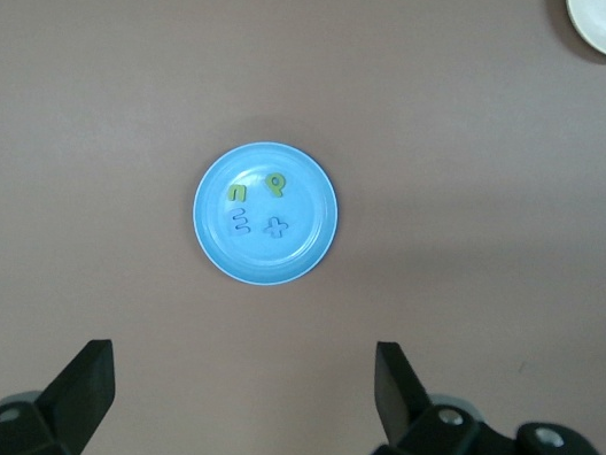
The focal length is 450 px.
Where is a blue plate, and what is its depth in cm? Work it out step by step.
Pixel: (264, 216)
Opposite edges: (193, 214), (336, 214)
Size in pixels = 336 - 193 = 143 px
Physical size ~ 20.0 cm
Distance = focal length * physical size / size in pixels = 450 * 20.0 / 143 = 62.9 cm
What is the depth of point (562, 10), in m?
0.624
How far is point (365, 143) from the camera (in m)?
0.636
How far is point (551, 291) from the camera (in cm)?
65.5
